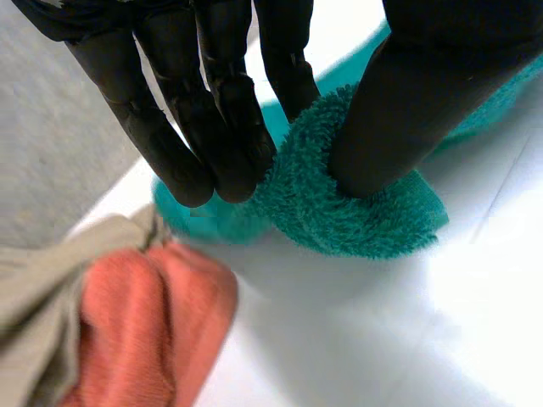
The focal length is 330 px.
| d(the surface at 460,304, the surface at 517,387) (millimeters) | 42 |
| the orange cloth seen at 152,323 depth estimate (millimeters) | 223 |
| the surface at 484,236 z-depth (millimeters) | 198 |
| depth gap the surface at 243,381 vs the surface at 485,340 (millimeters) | 34 |
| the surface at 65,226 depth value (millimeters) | 543 |
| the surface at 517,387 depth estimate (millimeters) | 149 |
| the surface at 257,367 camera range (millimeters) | 201 |
